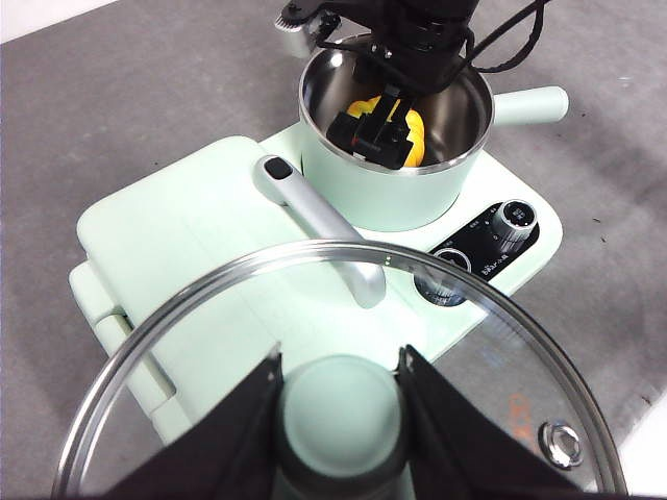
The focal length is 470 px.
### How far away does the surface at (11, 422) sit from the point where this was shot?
14.5 in

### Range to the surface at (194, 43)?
24.1 in

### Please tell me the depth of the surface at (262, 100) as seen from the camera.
22.3 in

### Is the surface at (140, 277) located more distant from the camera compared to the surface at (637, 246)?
no

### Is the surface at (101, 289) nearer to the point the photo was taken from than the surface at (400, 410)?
no

